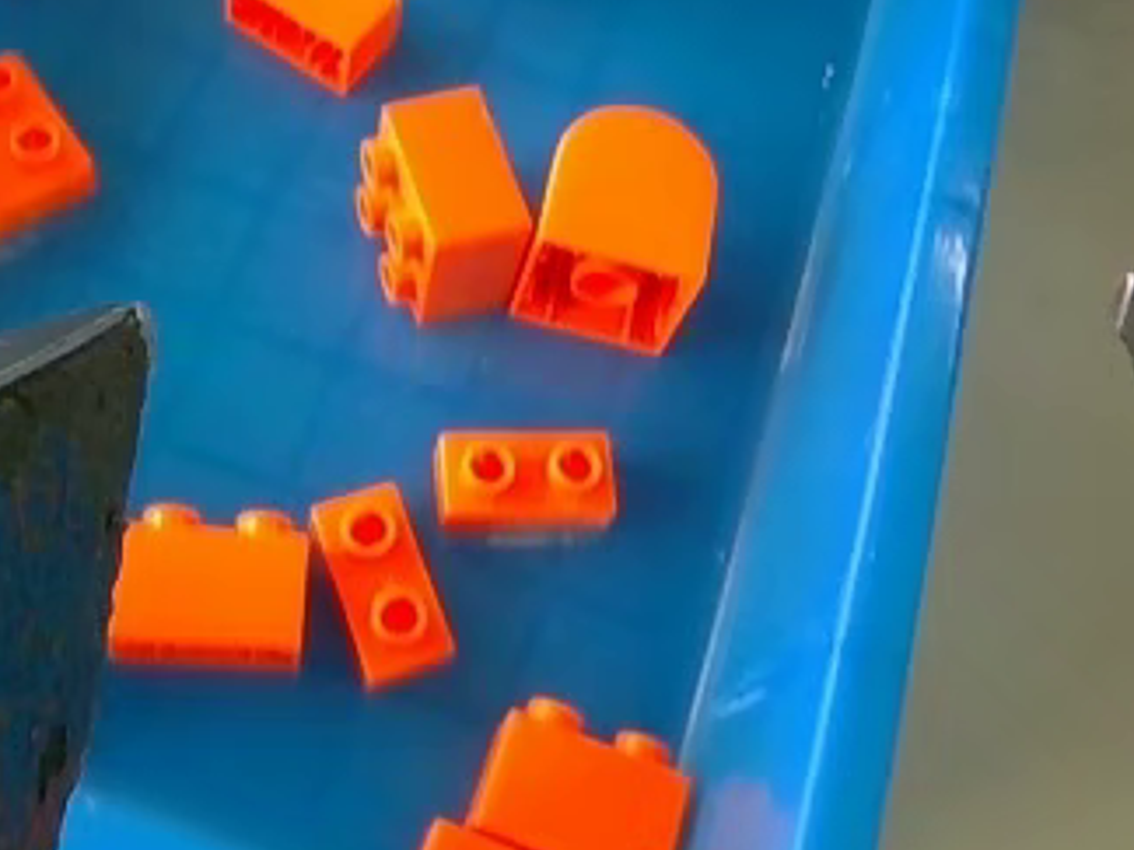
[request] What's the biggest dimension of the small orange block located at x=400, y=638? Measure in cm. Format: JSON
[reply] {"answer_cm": 2.9}
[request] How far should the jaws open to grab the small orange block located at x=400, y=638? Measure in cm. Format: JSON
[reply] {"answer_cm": 1.4}
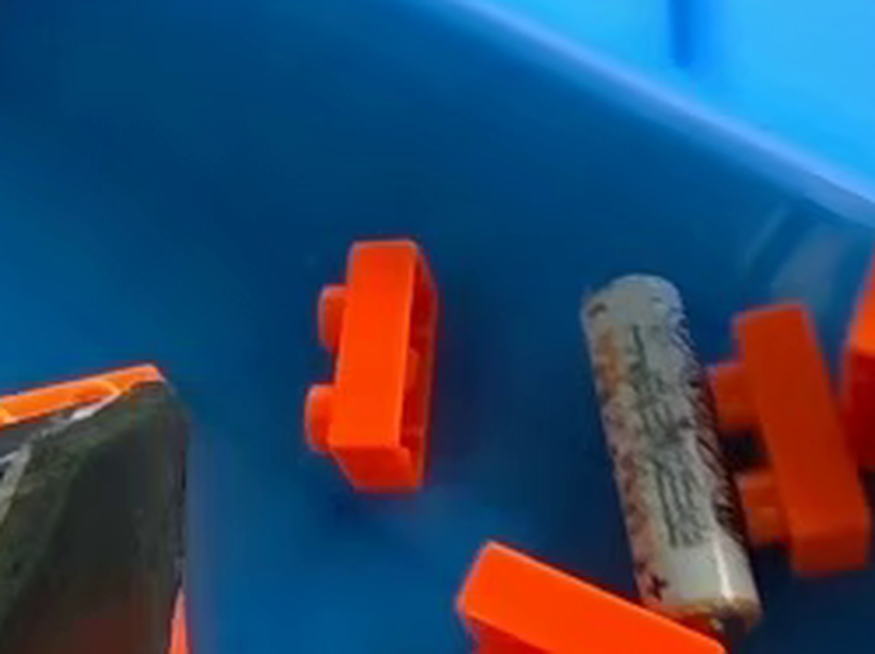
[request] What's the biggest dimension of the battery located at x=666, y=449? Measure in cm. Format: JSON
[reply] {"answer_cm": 4.5}
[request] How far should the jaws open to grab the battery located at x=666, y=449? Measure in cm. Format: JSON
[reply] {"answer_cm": 1.3}
